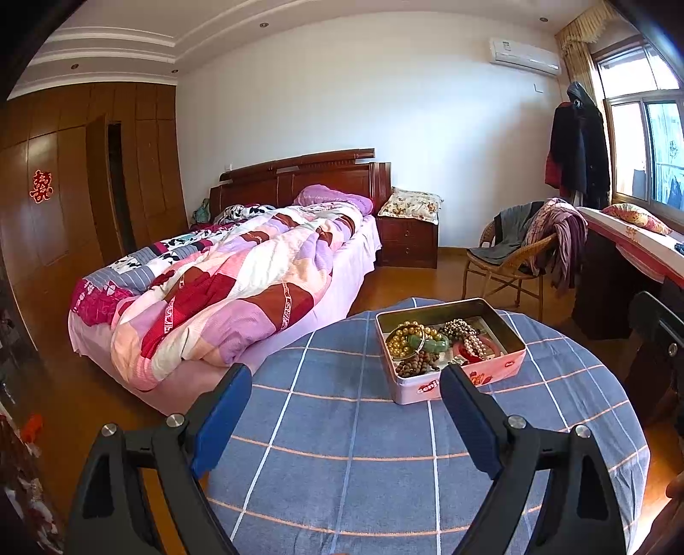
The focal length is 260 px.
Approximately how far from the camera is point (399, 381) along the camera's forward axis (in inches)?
11.46

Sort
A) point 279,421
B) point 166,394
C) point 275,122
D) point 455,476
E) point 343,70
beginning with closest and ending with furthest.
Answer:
point 455,476 < point 279,421 < point 166,394 < point 343,70 < point 275,122

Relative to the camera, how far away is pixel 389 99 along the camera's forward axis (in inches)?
77.17

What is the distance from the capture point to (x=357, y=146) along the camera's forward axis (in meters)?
2.253

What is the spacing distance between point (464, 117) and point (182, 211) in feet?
11.788

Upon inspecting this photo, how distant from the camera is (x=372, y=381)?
352 mm

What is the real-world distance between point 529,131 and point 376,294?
2219 mm

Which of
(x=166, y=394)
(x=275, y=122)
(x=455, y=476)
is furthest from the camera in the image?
(x=275, y=122)

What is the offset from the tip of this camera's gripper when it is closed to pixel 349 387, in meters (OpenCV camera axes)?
(0.007, 0.092, 0.211)

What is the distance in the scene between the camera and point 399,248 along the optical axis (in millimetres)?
2239

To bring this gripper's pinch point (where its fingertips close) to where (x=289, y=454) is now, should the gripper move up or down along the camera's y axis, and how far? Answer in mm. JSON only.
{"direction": "down", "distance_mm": 142}

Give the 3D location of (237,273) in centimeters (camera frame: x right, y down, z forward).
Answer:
(-38.1, -7.5, 88.3)

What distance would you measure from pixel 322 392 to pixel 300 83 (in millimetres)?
2921

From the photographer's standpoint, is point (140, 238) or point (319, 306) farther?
point (140, 238)

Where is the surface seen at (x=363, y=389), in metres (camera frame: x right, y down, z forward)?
(0.025, 0.129, 0.337)

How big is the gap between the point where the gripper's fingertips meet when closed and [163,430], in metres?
0.091

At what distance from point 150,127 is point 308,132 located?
2.133 metres

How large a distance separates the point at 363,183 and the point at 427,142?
75.4 cm

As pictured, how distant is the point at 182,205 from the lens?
2996 mm

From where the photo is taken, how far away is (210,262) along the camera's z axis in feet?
2.976

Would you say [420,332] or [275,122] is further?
[275,122]

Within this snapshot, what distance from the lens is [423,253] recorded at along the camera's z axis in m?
2.198

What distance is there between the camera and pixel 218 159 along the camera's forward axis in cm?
264.4

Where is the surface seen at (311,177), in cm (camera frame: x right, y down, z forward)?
(-31.5, -111.7, 233.5)

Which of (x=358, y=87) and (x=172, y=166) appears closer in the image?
(x=358, y=87)

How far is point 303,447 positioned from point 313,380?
0.109 meters

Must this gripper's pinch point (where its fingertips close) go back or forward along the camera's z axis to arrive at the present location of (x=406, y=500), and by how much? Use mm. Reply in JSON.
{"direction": "forward", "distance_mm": 60}
